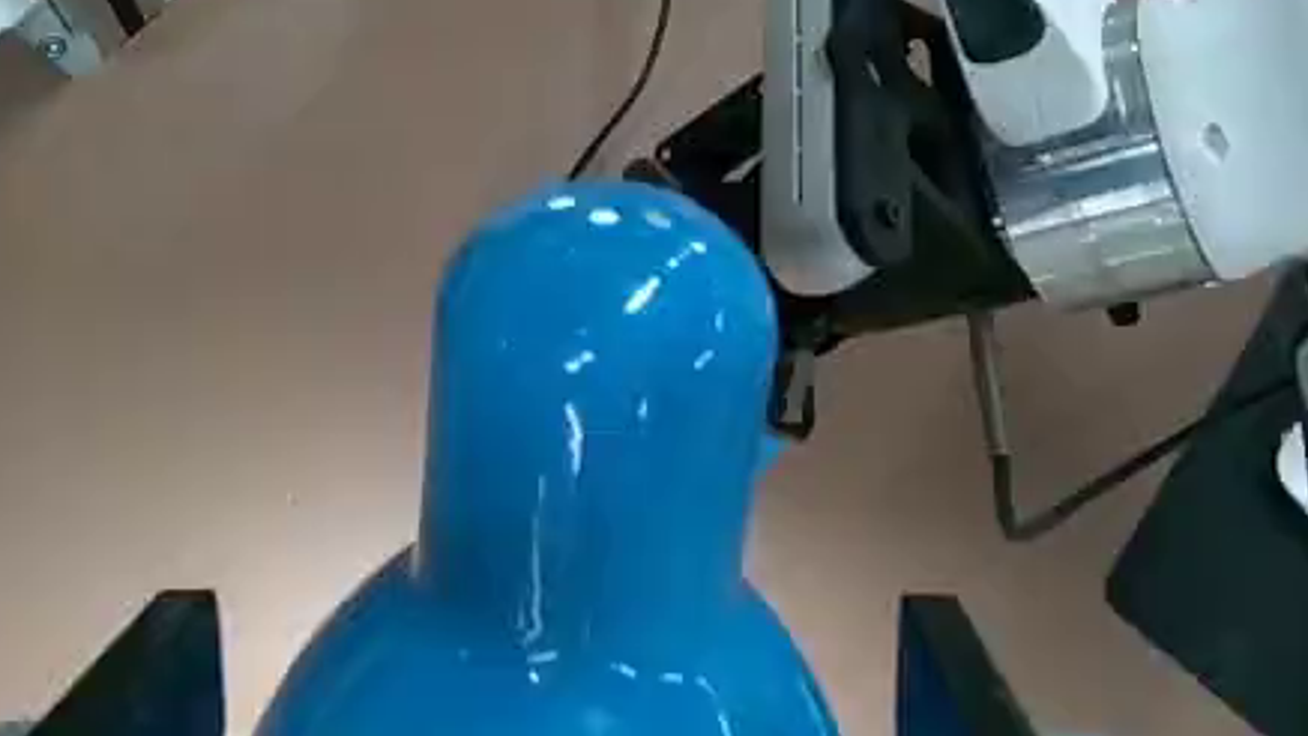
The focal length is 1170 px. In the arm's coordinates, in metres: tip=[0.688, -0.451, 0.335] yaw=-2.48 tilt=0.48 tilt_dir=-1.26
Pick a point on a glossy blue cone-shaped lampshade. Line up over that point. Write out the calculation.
Glossy blue cone-shaped lampshade: pixel (564, 701)
Where the gripper would land: (556, 611)
Error right in the picture ≈ 0.002 m
Error up in the picture ≈ -0.013 m
Picture right, in the arm's axes = (cos(yaw), sin(yaw)) = (cos(-2.48), sin(-2.48)) = (-0.789, -0.614)
Picture up, in the arm's axes = (-sin(yaw), cos(yaw)) = (0.614, -0.789)
Move = error right × picture right + error up × picture up = 0.002 × (-0.789, -0.614) + (-0.013) × (0.614, -0.789) = (-0.010, 0.009) m
Target = tip + move = (0.688, -0.451) + (-0.010, 0.009) = (0.678, -0.442) m
Distance to move = √((-0.010)² + 0.009²) = 0.013 m
Lined up to begin with (within 0.02 m)? 0.013 < 0.02, so yes
